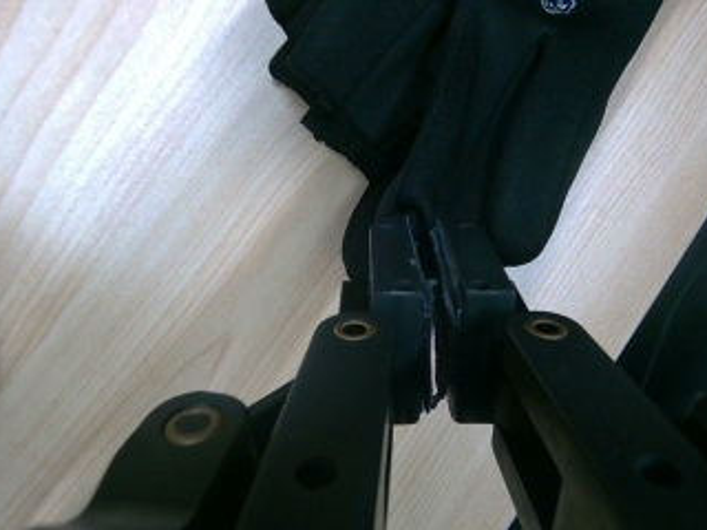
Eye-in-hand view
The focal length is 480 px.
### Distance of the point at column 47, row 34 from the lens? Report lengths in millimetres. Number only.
167

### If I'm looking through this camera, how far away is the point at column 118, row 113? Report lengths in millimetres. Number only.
168

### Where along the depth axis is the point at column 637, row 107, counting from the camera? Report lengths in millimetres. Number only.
178

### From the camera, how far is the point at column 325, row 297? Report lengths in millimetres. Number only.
171

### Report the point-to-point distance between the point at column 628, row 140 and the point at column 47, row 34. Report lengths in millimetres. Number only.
211

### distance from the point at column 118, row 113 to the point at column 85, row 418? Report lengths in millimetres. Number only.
103

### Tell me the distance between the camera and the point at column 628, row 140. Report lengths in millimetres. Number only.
178

